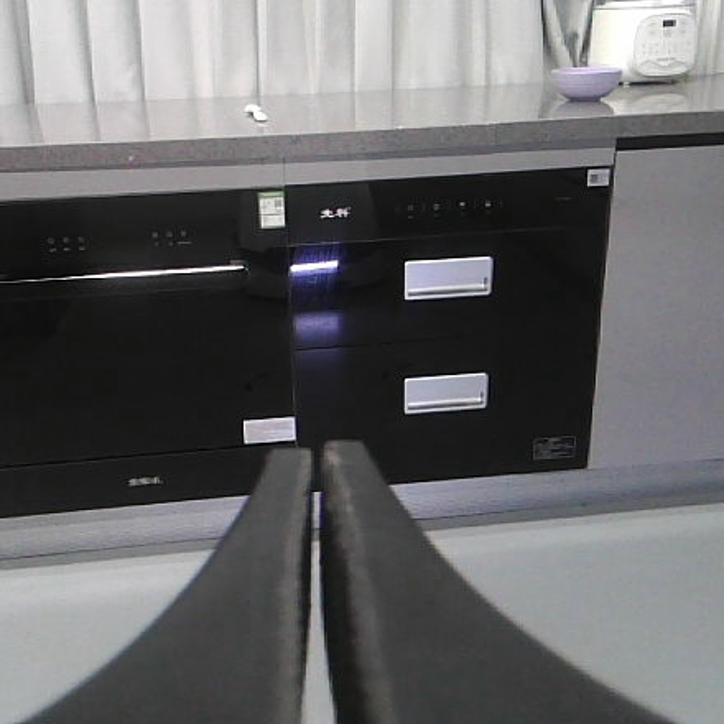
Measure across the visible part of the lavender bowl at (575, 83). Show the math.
True size ~ 11.7 cm
Endpoints: (553, 83), (617, 83)
Apparent size = 617 - 553 = 64 px
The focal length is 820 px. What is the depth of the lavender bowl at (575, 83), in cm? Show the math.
Distance = focal length * true size / apparent size = 820 * 11.7 / 64 = 149.9 cm
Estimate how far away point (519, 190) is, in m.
1.470
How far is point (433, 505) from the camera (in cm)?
170.3
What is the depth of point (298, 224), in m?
1.451
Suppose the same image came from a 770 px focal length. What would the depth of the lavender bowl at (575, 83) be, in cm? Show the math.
Distance = focal length * true size / apparent size = 770 * 11.7 / 64 = 140.8 cm
